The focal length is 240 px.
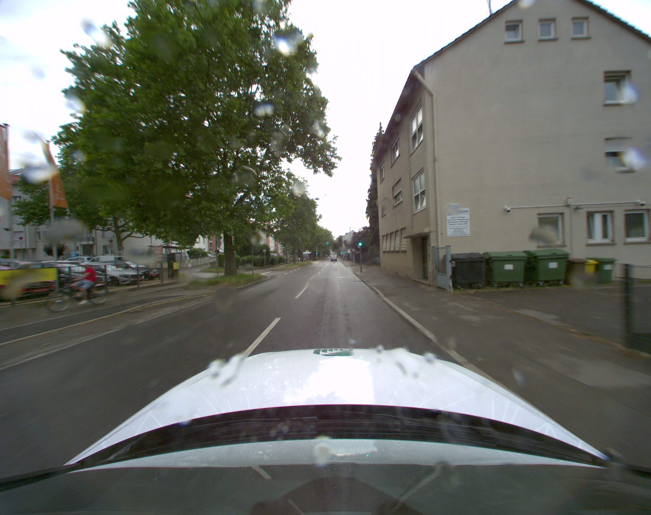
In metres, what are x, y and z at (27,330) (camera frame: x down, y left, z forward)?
(1.76, 7.30, 5.89)

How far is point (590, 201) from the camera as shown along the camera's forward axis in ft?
34.4

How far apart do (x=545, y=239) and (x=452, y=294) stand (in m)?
5.72

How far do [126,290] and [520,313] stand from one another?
59.0 ft

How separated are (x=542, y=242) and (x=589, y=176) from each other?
131 inches

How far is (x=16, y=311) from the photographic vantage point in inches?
352

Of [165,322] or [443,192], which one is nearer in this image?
[165,322]

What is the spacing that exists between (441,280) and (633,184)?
9401 mm

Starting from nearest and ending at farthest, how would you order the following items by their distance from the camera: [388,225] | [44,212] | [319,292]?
[319,292], [388,225], [44,212]

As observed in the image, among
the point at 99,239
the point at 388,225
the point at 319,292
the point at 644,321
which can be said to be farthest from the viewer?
the point at 99,239

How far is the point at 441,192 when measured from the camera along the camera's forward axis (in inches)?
420

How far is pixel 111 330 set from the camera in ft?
17.5

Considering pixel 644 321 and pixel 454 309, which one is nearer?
pixel 644 321

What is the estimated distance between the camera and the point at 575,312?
572 cm

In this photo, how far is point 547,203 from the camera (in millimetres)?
10547

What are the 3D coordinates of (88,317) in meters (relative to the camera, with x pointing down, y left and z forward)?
(1.76, 6.97, 7.02)

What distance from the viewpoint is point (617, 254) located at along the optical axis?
10506 mm

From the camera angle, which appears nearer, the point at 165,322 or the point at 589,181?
the point at 165,322

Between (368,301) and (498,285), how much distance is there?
548 cm

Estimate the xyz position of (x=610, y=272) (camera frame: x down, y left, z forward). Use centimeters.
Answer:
(69, -1215, 1055)

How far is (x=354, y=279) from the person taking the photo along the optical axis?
638 inches

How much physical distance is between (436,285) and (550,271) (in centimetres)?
412

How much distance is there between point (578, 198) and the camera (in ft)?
34.5
